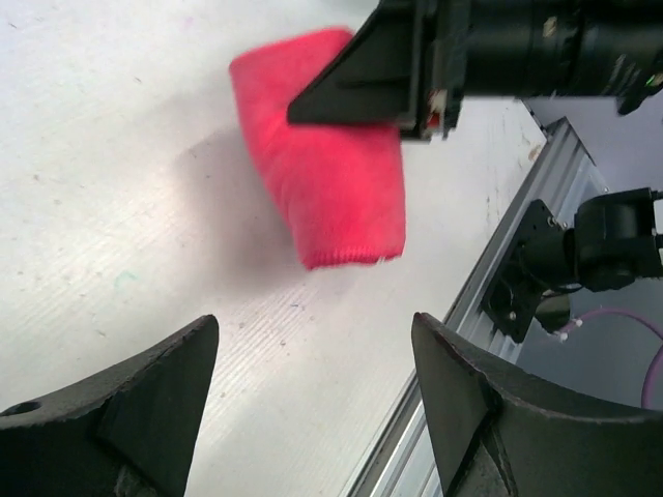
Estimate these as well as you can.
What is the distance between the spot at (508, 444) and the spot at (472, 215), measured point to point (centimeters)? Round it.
43
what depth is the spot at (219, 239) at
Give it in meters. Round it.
0.30
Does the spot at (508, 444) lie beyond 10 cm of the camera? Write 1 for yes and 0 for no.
0
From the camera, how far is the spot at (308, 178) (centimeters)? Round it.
23
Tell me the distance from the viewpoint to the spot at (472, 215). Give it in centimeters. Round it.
47
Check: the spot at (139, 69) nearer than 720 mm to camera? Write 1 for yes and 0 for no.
1
